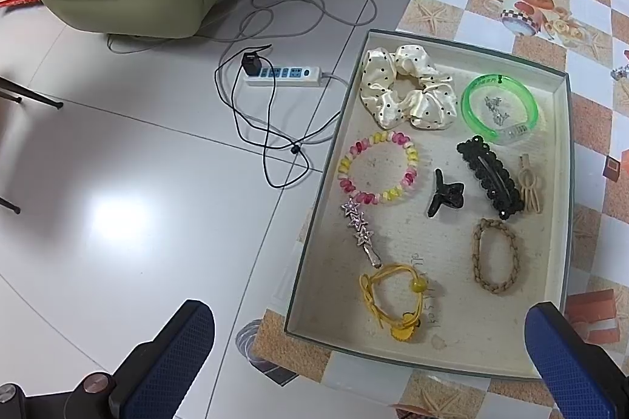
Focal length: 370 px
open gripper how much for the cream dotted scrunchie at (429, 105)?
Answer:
86mm
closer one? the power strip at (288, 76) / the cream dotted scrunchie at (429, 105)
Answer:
The cream dotted scrunchie
